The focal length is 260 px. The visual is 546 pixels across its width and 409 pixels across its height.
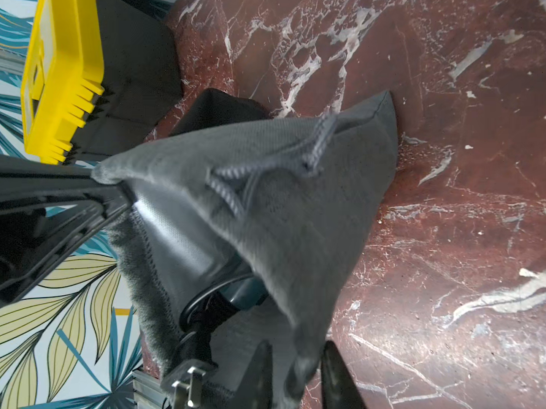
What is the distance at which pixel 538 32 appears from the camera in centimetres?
17.2

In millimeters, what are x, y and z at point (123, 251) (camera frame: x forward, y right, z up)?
(157, -86, -26)

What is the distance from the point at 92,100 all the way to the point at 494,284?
1.828 ft

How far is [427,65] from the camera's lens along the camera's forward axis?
0.222m

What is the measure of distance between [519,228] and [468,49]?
14.2 cm

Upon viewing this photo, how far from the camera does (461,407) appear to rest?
0.207 m

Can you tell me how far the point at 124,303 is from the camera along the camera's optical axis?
28.48 inches

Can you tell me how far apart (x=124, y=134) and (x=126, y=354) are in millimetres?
528

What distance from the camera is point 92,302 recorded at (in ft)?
2.220

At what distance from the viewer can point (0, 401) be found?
1.797 ft

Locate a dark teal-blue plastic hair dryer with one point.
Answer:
(248, 293)

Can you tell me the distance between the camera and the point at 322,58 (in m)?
0.297

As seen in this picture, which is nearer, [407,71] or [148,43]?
[407,71]

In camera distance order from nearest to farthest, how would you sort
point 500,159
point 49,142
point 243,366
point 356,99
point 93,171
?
1. point 93,171
2. point 243,366
3. point 500,159
4. point 356,99
5. point 49,142

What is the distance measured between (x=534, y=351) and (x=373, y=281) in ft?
0.422

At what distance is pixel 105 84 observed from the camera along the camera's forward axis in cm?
41.0

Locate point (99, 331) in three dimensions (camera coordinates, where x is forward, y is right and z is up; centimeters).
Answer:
(67.4, -42.7, -29.6)

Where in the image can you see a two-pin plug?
[183,390]

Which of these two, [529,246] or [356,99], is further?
[356,99]
